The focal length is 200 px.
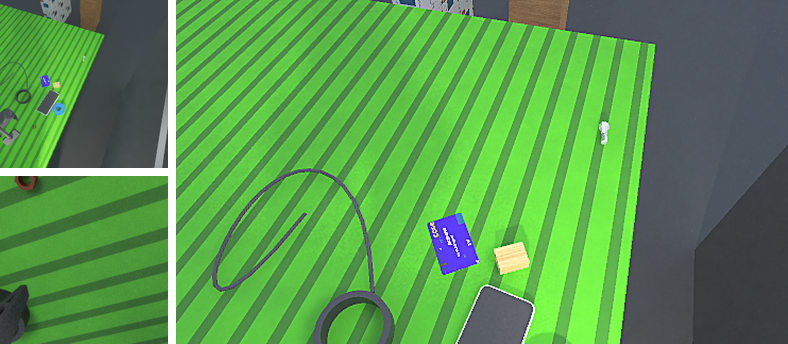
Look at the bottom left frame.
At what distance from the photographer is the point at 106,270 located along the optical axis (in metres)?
0.269

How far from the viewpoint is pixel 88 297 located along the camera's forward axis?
0.296 metres

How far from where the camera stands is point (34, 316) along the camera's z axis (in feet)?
1.061

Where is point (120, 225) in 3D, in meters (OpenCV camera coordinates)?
(0.043, -0.041, 0.234)

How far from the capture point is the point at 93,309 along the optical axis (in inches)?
12.09

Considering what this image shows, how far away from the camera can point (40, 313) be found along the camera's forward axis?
0.319 metres

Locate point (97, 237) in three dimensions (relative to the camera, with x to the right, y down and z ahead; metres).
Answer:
(0.017, -0.027, 0.245)

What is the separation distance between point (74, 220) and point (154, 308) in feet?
0.582

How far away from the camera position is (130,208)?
0.223 meters

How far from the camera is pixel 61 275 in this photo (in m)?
0.278

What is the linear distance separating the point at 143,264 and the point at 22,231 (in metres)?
0.157

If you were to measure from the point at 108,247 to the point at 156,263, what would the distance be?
67 mm

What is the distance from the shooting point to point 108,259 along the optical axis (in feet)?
0.852

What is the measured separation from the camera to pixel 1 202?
23.2 centimetres

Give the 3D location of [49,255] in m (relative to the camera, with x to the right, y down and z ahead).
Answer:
(-0.044, -0.006, 0.263)
